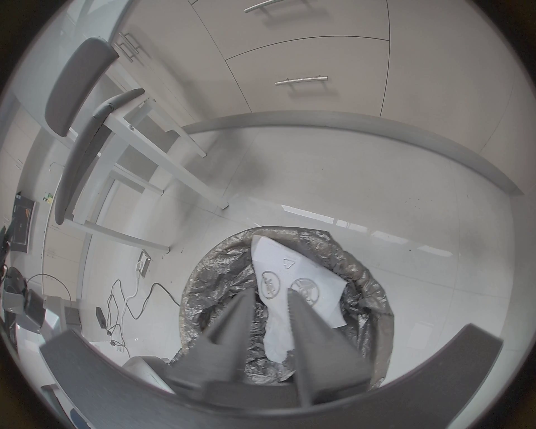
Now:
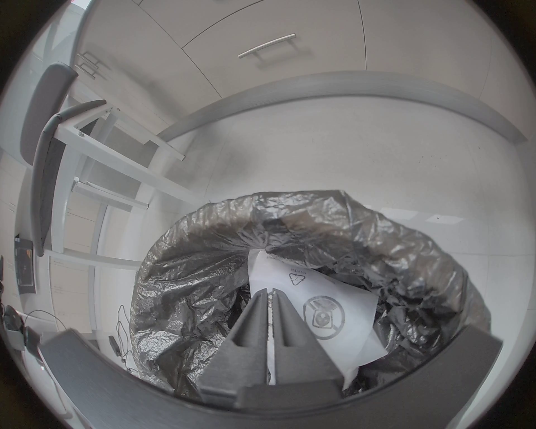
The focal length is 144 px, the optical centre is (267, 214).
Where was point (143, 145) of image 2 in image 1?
[165, 132]
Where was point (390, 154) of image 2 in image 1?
[383, 192]
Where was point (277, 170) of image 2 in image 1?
[290, 188]
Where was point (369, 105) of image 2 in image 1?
[376, 145]
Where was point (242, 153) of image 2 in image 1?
[261, 166]
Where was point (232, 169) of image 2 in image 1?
[251, 178]
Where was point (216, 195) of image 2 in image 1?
[233, 197]
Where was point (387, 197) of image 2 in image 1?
[371, 226]
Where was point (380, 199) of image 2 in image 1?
[366, 227]
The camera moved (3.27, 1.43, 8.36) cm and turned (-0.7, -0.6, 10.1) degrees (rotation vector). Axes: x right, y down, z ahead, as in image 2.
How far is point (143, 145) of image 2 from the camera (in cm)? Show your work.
In image 1: (165, 132)
Lens distortion: too large to triangulate
Estimated depth ~ 75.9 cm
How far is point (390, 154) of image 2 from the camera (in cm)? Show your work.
In image 1: (383, 192)
Lens distortion: too large to triangulate
Estimated depth ~ 25.7 cm
